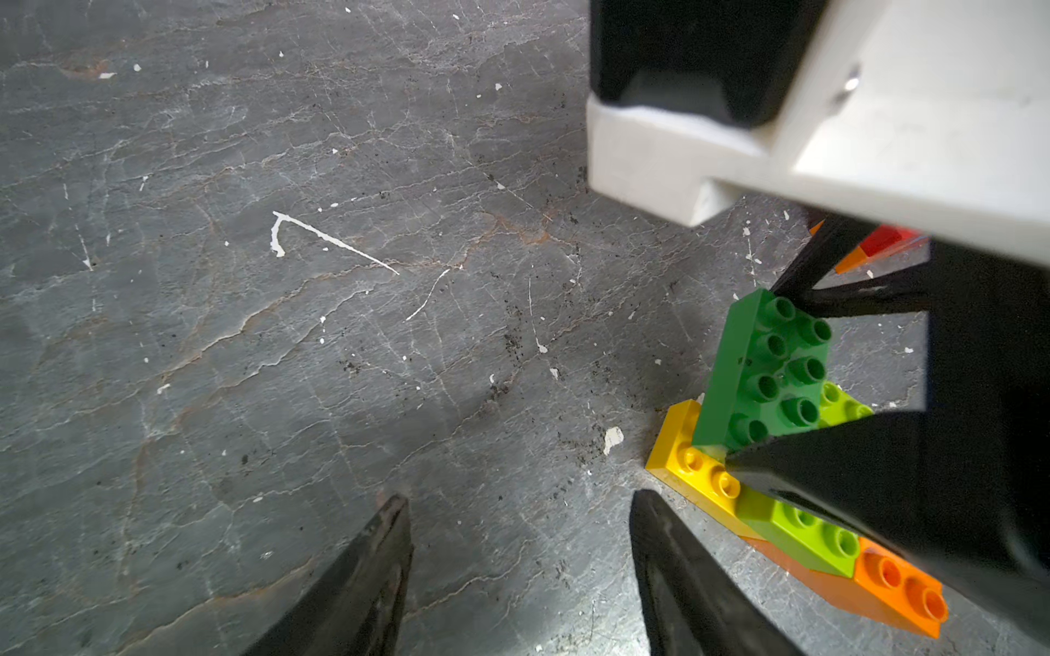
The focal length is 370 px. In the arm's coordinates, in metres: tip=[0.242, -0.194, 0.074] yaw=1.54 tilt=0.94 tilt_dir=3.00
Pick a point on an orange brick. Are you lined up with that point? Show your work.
Orange brick: pixel (887, 593)
Where the gripper would land if it went straight down: (500, 516)
Gap right in the picture: about 0.140 m
Gap up in the picture: about -0.023 m
Picture right, in the arm's axes = (cos(yaw), sin(yaw)) = (cos(1.54), sin(1.54)) = (0.031, 1.000)
Picture up, in the arm's axes = (-sin(yaw), cos(yaw)) = (-1.000, 0.031)
Move = gap right * picture right + gap up * picture up = 0.140 * (0.031, 1.000) + (-0.023) * (-1.000, 0.031) = (0.027, 0.139) m
New position = tip + move = (0.242, -0.194) + (0.027, 0.139) = (0.269, -0.055) m
Length of the move = sqrt(0.027^2 + 0.139^2) = 0.142 m
Lined up (within 0.02 m)? 0.142 >= 0.02, so no
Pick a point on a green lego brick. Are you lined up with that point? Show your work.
Green lego brick: pixel (767, 376)
Where the gripper would land if it went straight down: (500, 516)
Gap right in the picture: about 0.090 m
Gap up in the picture: about 0.043 m
Picture right, in the arm's axes = (cos(yaw), sin(yaw)) = (cos(1.54), sin(1.54)) = (0.031, 1.000)
Picture up, in the arm's axes = (-sin(yaw), cos(yaw)) = (-1.000, 0.031)
Move = gap right * picture right + gap up * picture up = 0.090 * (0.031, 1.000) + 0.043 * (-1.000, 0.031) = (-0.040, 0.091) m
New position = tip + move = (0.242, -0.194) + (-0.040, 0.091) = (0.202, -0.103) m
Length of the move = sqrt((-0.040)^2 + 0.091^2) = 0.099 m
Lined up (within 0.02 m)? 0.099 >= 0.02, so no
